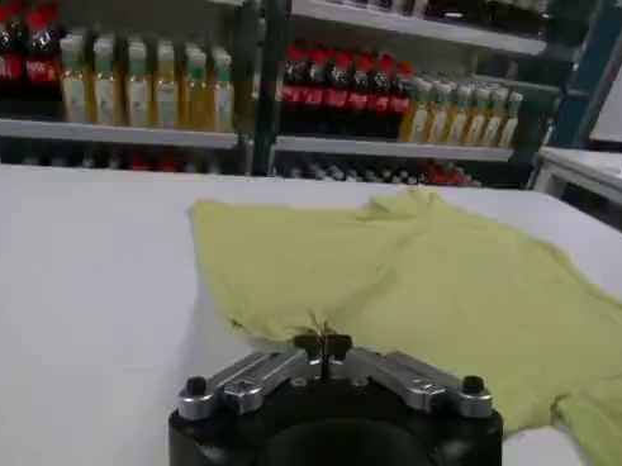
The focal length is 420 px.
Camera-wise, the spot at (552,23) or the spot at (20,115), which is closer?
The spot at (20,115).
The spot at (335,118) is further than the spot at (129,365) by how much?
Roughly 0.957 m.
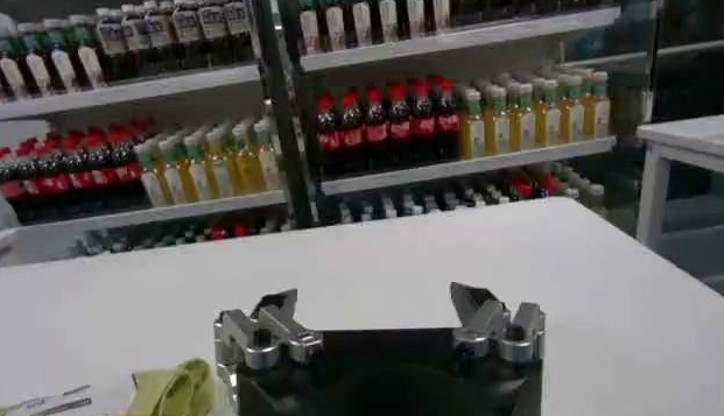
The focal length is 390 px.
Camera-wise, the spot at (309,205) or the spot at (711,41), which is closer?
The spot at (309,205).
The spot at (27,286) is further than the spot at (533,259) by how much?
Roughly 0.141 m.
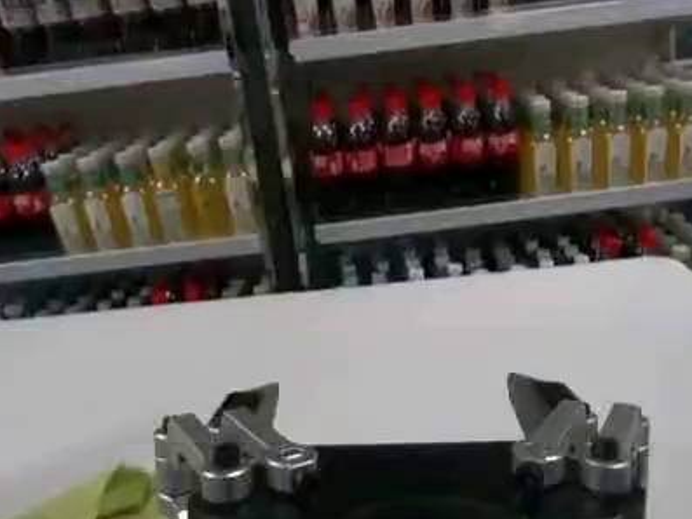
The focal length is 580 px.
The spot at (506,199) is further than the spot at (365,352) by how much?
Roughly 0.629 m.
